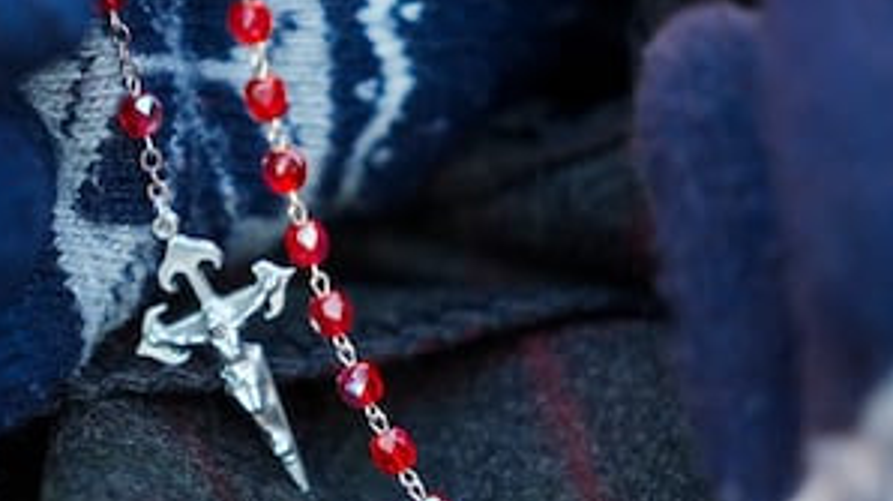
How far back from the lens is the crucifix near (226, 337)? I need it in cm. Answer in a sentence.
The crucifix near (226, 337) is at a depth of 42.0 cm.
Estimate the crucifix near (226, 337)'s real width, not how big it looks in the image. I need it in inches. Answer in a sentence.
To grasp the crucifix near (226, 337), the gripper must open about 0.7 in.
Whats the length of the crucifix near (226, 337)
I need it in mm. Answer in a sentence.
The overall length of the crucifix near (226, 337) works out to 39 mm.
